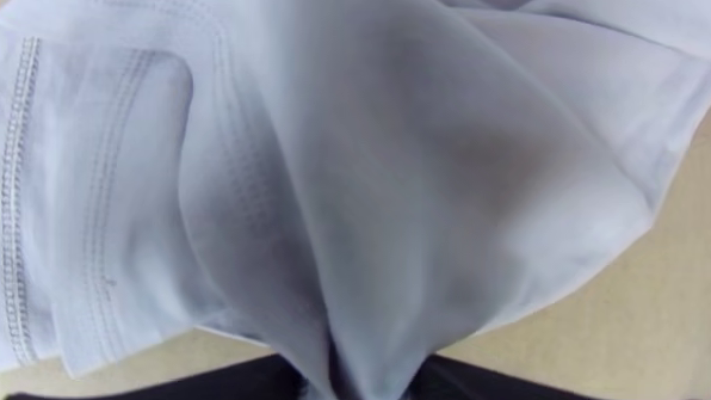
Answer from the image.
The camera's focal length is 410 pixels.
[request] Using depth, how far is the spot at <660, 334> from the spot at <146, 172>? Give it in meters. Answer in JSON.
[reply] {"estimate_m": 0.286}
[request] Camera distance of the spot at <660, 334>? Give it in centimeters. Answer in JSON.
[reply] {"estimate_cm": 20.1}
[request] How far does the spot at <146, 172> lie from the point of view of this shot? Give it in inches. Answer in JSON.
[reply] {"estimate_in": 4.0}
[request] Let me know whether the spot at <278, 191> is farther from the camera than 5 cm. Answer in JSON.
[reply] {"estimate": true}
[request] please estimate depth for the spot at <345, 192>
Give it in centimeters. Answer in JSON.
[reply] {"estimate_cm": 11.2}
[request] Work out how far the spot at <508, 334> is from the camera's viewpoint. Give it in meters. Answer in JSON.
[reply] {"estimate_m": 0.152}
